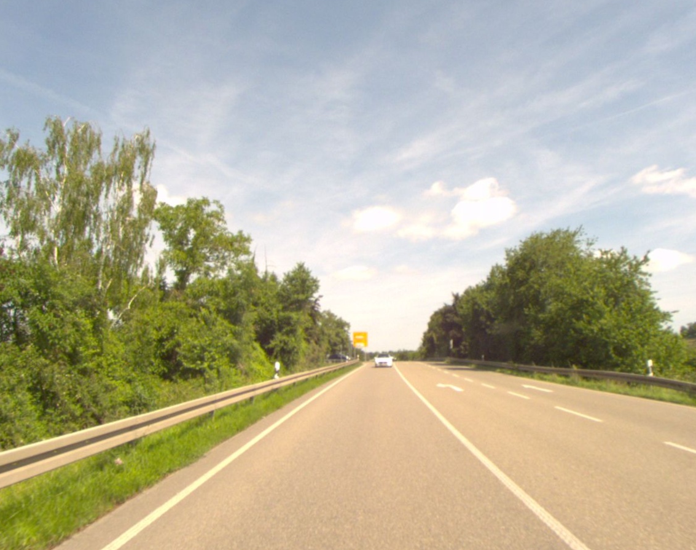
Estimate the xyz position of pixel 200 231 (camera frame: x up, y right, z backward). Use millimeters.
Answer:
(2204, -7938, -31039)

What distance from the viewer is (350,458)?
8667 mm

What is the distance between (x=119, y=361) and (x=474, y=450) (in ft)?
34.6

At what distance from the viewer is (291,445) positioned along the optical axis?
33.3 ft

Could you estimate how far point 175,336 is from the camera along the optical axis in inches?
1073

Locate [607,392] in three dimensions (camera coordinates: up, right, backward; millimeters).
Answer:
(-4644, 10253, -21428)

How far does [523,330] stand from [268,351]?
71.0ft

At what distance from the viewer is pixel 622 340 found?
30.2 m

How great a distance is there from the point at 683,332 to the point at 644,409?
21.1 metres

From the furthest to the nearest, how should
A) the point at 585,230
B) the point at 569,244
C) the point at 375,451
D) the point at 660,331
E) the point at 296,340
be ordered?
1. the point at 585,230
2. the point at 569,244
3. the point at 296,340
4. the point at 660,331
5. the point at 375,451

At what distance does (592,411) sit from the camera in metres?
14.2

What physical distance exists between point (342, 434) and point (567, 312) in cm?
3141

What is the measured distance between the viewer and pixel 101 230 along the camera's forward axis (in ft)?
71.1

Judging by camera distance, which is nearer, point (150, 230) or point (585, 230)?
point (150, 230)

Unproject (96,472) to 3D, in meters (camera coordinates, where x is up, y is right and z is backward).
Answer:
(-2.52, -3.21, -6.91)

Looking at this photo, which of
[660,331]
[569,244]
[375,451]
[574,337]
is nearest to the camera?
[375,451]

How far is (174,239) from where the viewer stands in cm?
3477

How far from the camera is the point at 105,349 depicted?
50.1ft

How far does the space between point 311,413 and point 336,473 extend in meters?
7.84

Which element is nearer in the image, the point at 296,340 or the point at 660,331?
the point at 660,331

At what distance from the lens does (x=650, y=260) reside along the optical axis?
33.5m

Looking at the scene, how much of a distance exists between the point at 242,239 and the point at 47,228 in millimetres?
13097
